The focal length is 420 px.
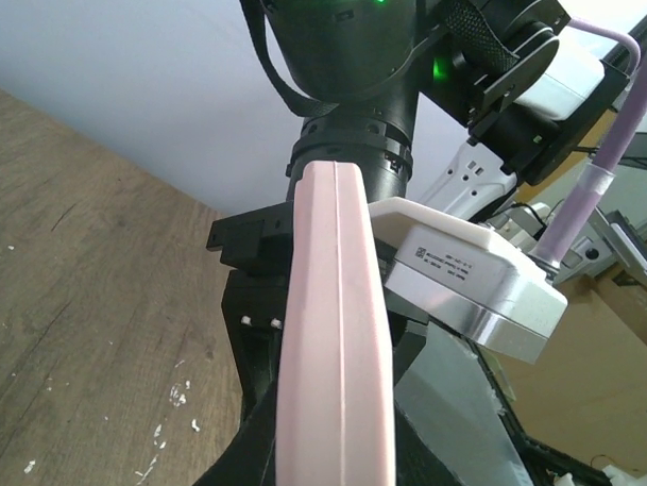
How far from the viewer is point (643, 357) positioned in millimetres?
2835

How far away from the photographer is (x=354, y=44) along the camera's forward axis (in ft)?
0.492

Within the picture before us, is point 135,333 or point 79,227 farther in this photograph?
point 79,227

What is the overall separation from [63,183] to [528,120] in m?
0.544

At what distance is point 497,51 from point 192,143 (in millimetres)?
601

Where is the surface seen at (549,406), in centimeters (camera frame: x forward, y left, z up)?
(296.7, -164.0, -118.5)

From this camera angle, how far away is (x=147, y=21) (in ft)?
2.014

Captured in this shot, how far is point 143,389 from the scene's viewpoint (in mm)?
378

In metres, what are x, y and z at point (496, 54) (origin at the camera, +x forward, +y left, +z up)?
(0.191, -0.080, 0.087)

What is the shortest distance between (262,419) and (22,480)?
0.308 meters

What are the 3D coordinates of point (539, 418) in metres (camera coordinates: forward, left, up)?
(2.953, -1.556, -1.264)

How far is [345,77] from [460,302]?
98 mm

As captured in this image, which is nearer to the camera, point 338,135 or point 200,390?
point 338,135

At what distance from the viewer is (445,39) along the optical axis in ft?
0.646

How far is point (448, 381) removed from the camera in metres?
0.777

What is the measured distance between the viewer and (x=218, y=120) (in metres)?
0.692

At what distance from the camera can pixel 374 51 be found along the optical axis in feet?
0.510

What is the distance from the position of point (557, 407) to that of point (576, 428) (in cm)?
18.8

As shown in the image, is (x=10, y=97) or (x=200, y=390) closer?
(x=200, y=390)

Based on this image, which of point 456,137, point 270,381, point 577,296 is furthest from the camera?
point 577,296

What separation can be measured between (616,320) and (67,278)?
3736mm

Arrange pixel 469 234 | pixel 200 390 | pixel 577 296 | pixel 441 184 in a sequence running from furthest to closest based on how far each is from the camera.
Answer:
pixel 577 296 → pixel 441 184 → pixel 200 390 → pixel 469 234

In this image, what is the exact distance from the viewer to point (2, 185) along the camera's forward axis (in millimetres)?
456
